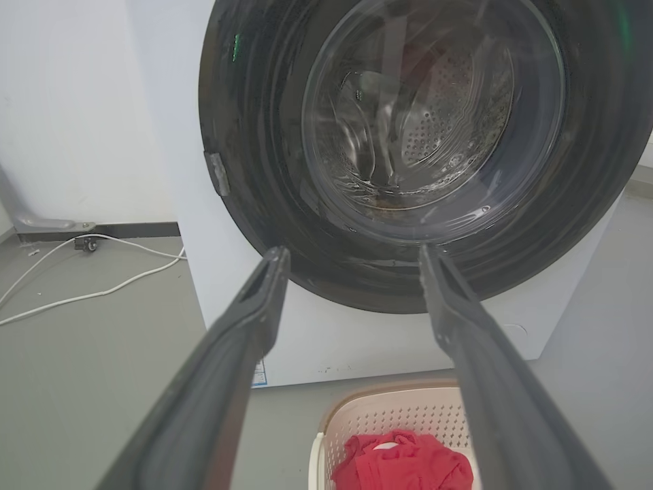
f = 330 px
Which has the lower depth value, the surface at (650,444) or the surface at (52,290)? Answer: The surface at (650,444).
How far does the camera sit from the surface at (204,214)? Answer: The depth is 41.8 centimetres.
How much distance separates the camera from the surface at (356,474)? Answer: About 45.8 centimetres from the camera.
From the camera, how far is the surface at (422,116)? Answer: About 41.1 centimetres.
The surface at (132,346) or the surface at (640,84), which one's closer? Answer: The surface at (640,84) is nearer.
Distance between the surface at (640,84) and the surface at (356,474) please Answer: Best guess: 58.8 centimetres.
